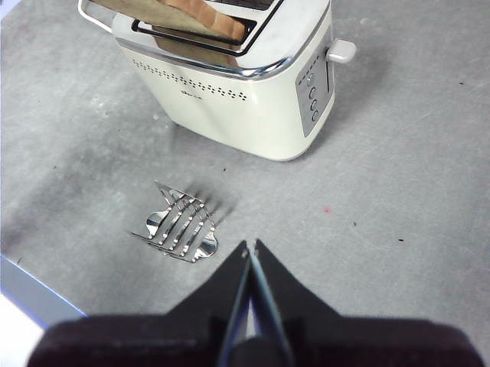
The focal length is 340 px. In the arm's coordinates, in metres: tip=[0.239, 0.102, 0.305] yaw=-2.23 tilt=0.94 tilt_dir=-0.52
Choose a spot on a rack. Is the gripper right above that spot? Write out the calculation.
Rack: at (180, 226)
Where the gripper would land: (299, 352)
Gap right in the picture: about -0.150 m
Gap up in the picture: about 0.154 m
Picture right, in the arm's axes = (cos(yaw), sin(yaw)) = (cos(-2.23), sin(-2.23)) = (-0.612, -0.790)
Picture up, in the arm's axes = (-sin(yaw), cos(yaw)) = (0.790, -0.612)
Move = gap right * picture right + gap up * picture up = -0.150 * (-0.612, -0.790) + 0.154 * (0.790, -0.612) = (0.213, 0.024) m
Target = tip + move = (0.239, 0.102) + (0.213, 0.024) = (0.452, 0.126) m
Distance to move = sqrt(0.213^2 + 0.024^2) = 0.214 m
Lined up (within 0.02 m)? 0.214 >= 0.02, so no
